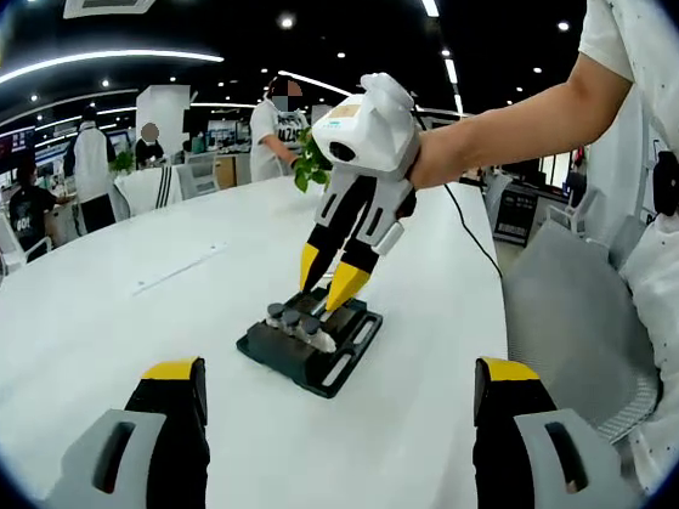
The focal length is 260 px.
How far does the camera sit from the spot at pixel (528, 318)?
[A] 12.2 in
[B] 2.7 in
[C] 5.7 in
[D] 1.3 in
A
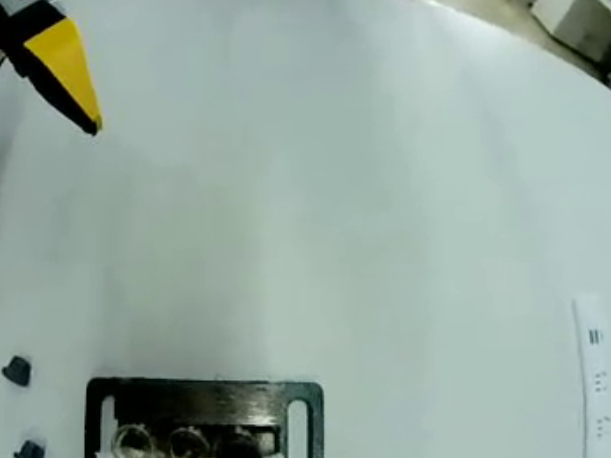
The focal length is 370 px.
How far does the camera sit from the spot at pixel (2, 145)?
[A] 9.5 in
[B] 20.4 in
A
